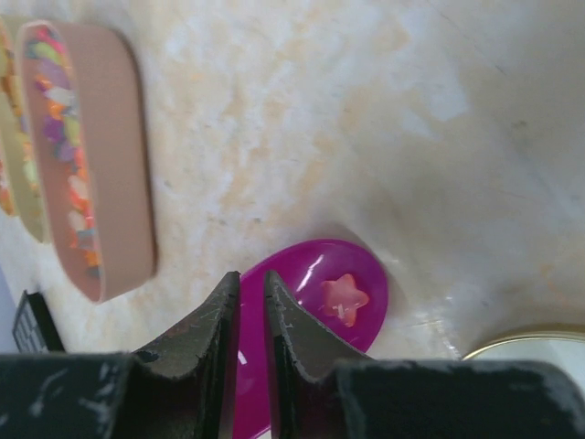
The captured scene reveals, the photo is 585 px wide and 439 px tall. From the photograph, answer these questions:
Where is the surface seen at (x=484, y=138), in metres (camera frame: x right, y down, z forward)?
(0.058, -0.024, 0.123)

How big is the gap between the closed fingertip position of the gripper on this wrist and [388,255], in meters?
0.053

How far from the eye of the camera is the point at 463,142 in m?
0.127

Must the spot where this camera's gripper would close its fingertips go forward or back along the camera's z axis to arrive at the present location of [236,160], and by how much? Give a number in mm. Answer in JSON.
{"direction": "forward", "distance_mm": 52}

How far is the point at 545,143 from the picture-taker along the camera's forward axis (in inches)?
4.46

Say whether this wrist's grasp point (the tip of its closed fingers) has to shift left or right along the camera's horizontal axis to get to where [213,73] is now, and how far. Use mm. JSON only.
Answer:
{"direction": "left", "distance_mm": 25}

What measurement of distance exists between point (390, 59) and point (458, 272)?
0.075 meters

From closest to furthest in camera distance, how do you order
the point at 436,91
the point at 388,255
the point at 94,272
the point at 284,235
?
the point at 436,91 < the point at 388,255 < the point at 284,235 < the point at 94,272

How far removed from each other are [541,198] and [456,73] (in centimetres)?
4.4

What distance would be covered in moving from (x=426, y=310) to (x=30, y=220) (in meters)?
0.379

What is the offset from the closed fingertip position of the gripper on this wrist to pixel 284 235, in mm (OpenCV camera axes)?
(11, -14, 42)

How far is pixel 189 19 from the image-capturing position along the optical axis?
0.198 metres

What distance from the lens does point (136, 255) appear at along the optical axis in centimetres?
26.5

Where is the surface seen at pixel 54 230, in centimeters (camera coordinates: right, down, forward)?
(-19.6, 0.9, 30.9)

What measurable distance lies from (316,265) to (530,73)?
98mm

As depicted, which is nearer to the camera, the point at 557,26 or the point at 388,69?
the point at 557,26

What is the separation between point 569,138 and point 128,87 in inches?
8.64

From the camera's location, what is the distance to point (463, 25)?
119 millimetres

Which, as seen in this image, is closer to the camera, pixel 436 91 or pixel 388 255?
pixel 436 91

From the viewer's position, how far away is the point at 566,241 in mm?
116

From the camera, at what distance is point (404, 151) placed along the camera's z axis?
141mm

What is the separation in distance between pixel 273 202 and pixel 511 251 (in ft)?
0.332

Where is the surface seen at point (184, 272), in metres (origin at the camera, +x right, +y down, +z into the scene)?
(-0.074, 0.036, 0.263)

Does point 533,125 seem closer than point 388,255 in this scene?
Yes

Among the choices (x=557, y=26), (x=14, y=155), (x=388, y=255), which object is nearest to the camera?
(x=557, y=26)

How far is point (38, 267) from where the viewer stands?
544 millimetres

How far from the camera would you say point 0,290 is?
0.796 metres
